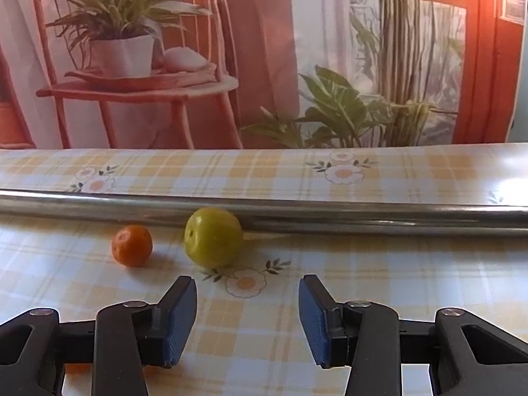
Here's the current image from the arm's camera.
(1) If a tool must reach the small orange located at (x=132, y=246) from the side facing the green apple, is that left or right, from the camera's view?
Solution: Right
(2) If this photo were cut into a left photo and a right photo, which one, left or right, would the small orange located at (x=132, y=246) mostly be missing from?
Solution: Right
